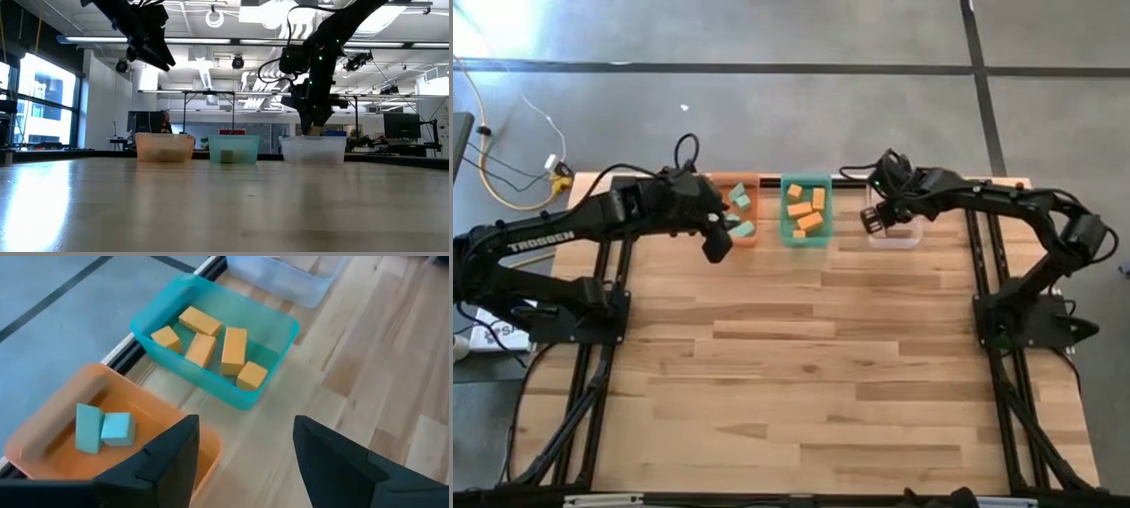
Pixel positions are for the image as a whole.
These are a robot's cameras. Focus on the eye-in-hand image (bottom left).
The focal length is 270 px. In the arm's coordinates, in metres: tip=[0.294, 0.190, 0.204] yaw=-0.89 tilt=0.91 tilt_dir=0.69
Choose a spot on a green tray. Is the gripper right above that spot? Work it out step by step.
Green tray: at (278, 327)
Going straight down, the gripper lands at: (239, 505)
Error right in the image ≈ 0.058 m
Error up in the image ≈ 0.215 m
Image right, in the arm's axes = (cos(yaw), sin(yaw)) = (cos(-0.89), sin(-0.89)) = (0.629, -0.777)
Image up, in the arm's axes = (-sin(yaw), cos(yaw)) = (0.777, 0.629)
Move = error right × image right + error up × image up = 0.058 × (0.629, -0.777) + 0.215 × (0.777, 0.629) = (0.204, 0.090) m
Goal = tip + move = (0.294, 0.190) + (0.204, 0.090) = (0.498, 0.280) m
Length of the move = √(0.204² + 0.090²) = 0.223 m
Lined up (within 0.02 m)? 0.223 ≥ 0.02, so no
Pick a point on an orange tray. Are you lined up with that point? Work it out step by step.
Orange tray: at (45, 441)
Going straight down, the gripper lands at: (239, 505)
Error right in the image ≈ -0.215 m
Error up in the image ≈ 0.060 m
Image right, in the arm's axes = (cos(yaw), sin(yaw)) = (cos(-0.89), sin(-0.89)) = (0.629, -0.777)
Image up, in the arm's axes = (-sin(yaw), cos(yaw)) = (0.777, 0.629)
Move = error right × image right + error up × image up = -0.215 × (0.629, -0.777) + 0.060 × (0.777, 0.629) = (-0.089, 0.205) m
Goal = tip + move = (0.294, 0.190) + (-0.089, 0.205) = (0.205, 0.395) m
Length of the move = √((-0.089)² + 0.205²) = 0.223 m
Lined up (within 0.02 m)? 0.223 ≥ 0.02, so no
